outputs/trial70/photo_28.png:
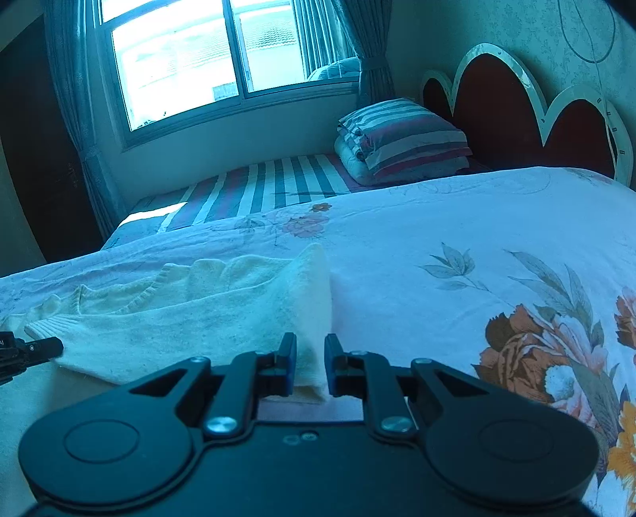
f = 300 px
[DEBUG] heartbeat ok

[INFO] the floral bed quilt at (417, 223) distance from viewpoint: 0.33 metres.
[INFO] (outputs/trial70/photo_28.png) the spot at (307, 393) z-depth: 0.16 metres.
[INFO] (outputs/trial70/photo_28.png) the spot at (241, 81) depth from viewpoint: 1.54 metres.
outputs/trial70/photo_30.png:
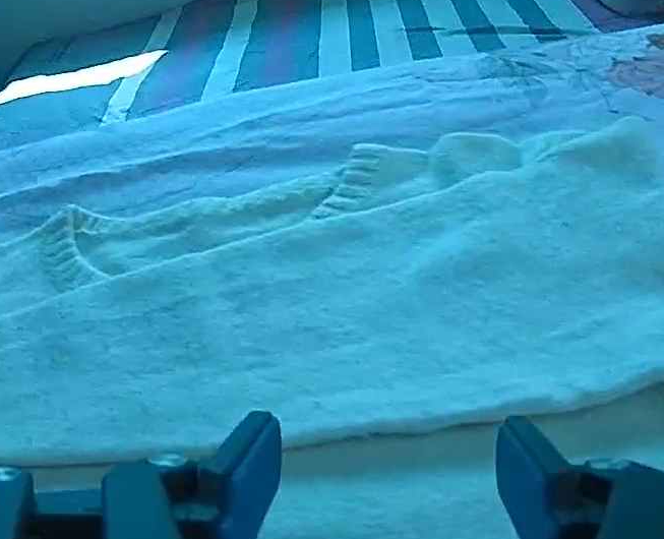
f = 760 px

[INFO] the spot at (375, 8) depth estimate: 1.48 metres.
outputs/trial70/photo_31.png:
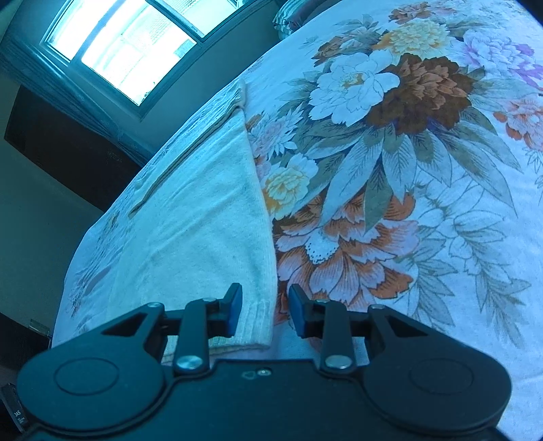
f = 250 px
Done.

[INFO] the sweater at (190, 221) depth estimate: 0.32 metres.
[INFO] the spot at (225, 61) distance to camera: 1.76 metres.
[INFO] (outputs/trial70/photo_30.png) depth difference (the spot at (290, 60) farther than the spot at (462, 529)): 1.13 metres.
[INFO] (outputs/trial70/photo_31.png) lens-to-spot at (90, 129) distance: 1.73 metres.
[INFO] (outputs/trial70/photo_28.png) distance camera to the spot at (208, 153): 1.71 metres.
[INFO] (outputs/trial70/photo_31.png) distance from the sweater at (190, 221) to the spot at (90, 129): 2.23 metres.
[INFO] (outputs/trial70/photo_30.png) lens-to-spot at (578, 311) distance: 0.26 metres.
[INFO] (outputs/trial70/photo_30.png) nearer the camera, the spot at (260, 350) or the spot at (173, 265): The spot at (260, 350).
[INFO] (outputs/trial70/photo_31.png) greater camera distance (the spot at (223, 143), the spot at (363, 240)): The spot at (223, 143).
